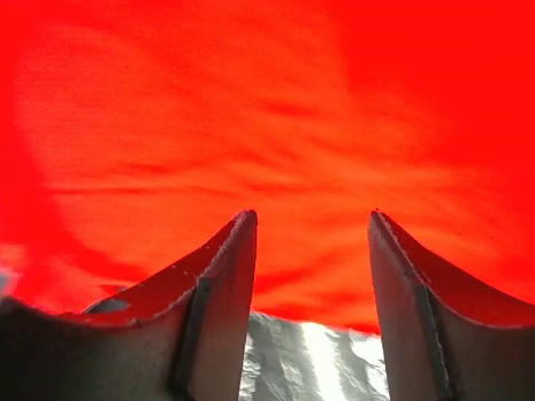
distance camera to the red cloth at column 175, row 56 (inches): 11.6
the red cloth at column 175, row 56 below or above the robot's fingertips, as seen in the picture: above
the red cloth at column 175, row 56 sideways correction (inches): left by 3.5
